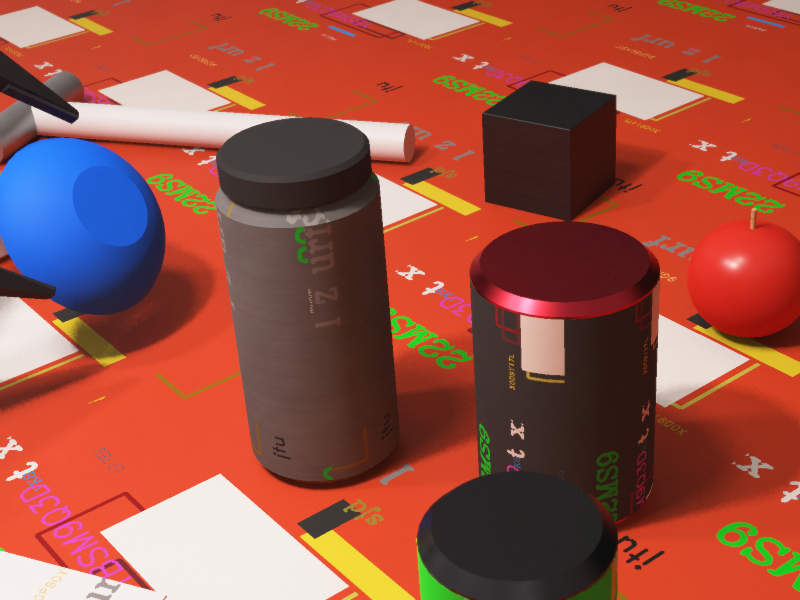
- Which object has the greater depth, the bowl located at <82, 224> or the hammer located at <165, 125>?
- the hammer
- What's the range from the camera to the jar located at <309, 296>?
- 0.541 m
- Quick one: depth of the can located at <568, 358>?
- 0.508 m
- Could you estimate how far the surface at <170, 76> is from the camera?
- 1.053 m
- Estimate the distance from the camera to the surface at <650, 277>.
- 0.515 m
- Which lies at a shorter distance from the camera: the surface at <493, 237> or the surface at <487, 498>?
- the surface at <487, 498>
